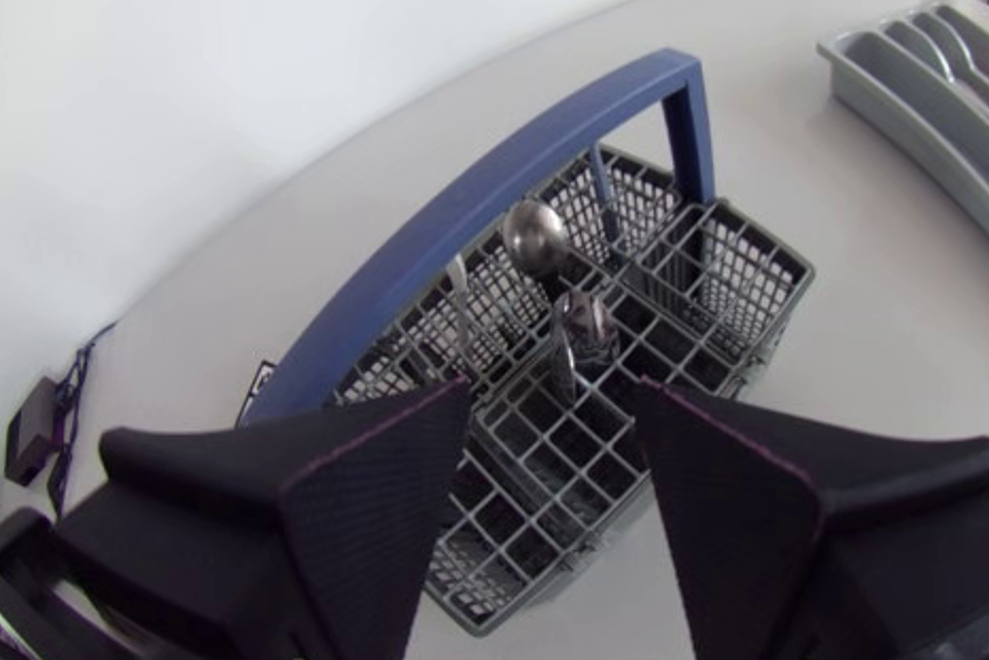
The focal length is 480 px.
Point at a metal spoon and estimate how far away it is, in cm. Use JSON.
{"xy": [535, 240], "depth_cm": 20.7}
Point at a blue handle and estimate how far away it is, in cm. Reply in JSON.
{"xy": [480, 185], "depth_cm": 13.1}
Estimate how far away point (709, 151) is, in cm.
20.1
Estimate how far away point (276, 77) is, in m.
0.46
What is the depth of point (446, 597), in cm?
15.3
